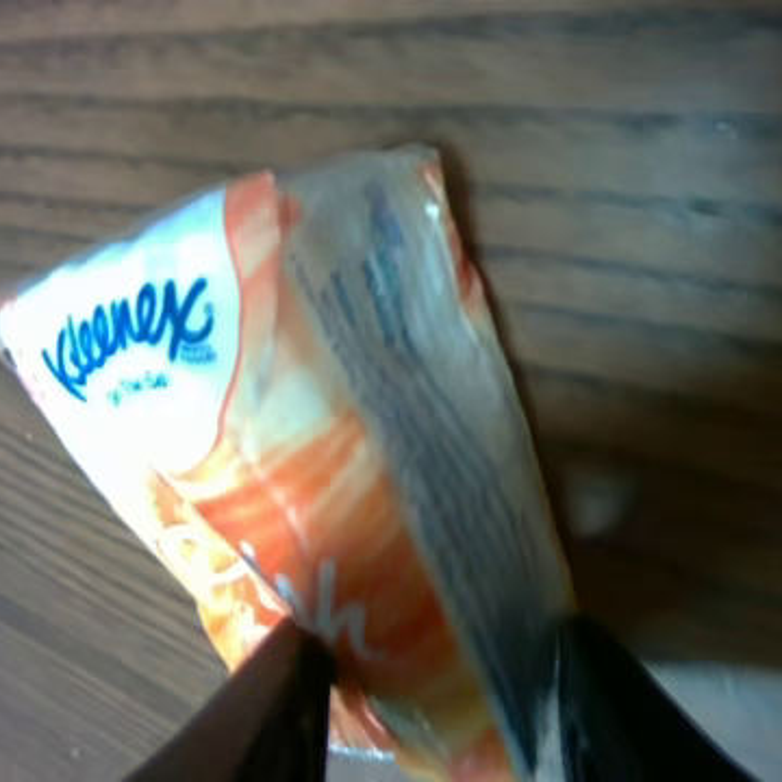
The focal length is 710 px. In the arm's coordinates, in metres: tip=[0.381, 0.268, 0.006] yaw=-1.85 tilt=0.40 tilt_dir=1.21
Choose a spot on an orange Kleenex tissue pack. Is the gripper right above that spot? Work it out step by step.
Orange Kleenex tissue pack: pixel (255, 355)
Going straight down, the gripper lands at: (461, 646)
Gap right in the image ~ -0.017 m
Gap up in the image ~ 0.044 m
Image right, in the arm's axes = (cos(yaw), sin(yaw)) = (cos(-1.85), sin(-1.85)) = (-0.276, -0.961)
Image up, in the arm's axes = (-sin(yaw), cos(yaw)) = (0.961, -0.276)
Move = gap right * image right + gap up * image up = -0.017 * (-0.276, -0.961) + 0.044 * (0.961, -0.276) = (0.047, 0.004) m
New position = tip + move = (0.381, 0.268) + (0.047, 0.004) = (0.428, 0.272) m
Length of the move = sqrt(0.047**2 + 0.004**2) = 0.047 m
Lined up (within 0.02 m)? 0.047 >= 0.02, so no
